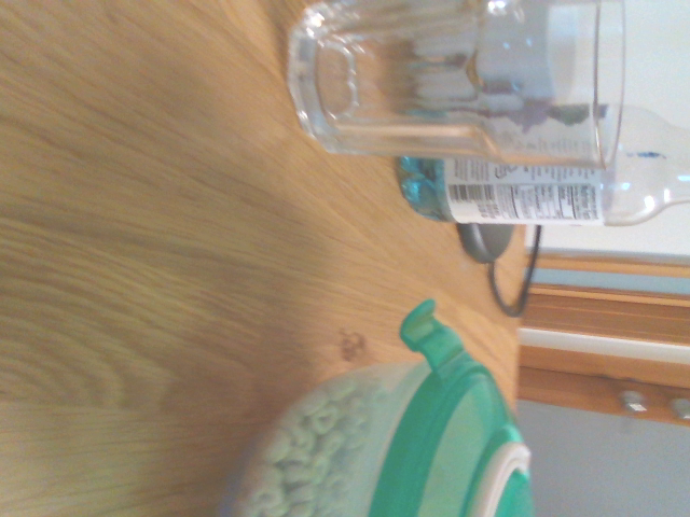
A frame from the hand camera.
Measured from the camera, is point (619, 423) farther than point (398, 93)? yep
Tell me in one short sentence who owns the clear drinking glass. The photo can't show who owns the glass.
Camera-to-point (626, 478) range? 168.6 cm
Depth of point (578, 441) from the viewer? 177.6 cm
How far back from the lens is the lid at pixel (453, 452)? 20.7 cm
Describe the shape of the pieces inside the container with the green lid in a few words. Small rings
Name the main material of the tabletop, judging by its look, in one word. Wood
